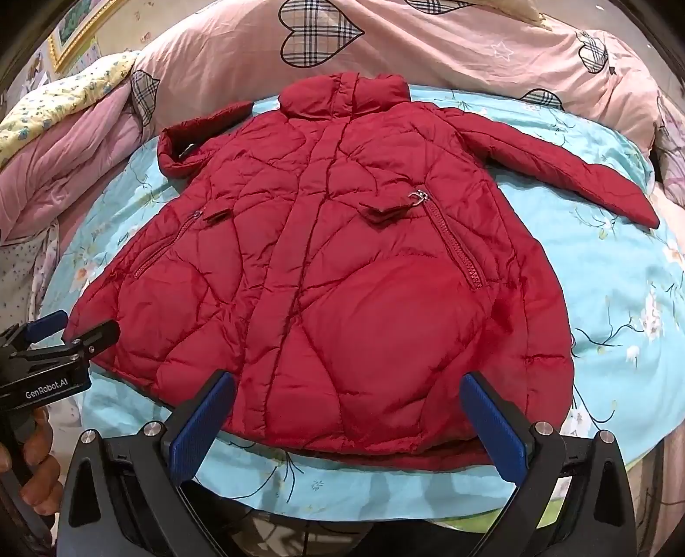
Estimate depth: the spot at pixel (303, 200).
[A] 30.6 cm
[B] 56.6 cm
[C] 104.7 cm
A
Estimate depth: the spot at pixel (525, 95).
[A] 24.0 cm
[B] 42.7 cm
B
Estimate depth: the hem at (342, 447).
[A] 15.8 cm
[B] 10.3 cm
A
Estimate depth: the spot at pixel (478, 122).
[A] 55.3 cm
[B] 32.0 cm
B
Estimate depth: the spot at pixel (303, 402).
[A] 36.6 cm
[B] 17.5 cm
B
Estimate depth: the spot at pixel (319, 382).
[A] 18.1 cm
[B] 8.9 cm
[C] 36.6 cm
A
